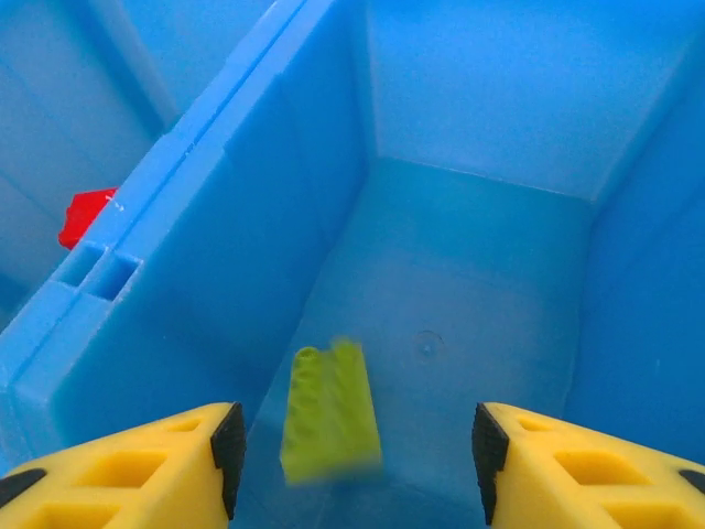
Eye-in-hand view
**Question:** The yellow-green lego at (x=332, y=438) is where the bin at (x=454, y=184) has to end up. Which way does it move, left or right?
**Answer:** left

**Question:** The bin at (x=454, y=184) remains still. In the picture, must the yellow-green lego at (x=332, y=438) travel down or up to get to it?
**Answer:** up

**Question:** So to get the yellow-green lego at (x=332, y=438) to the bin at (x=454, y=184), are we moving it closer to the camera or farther from the camera?
**Answer:** farther

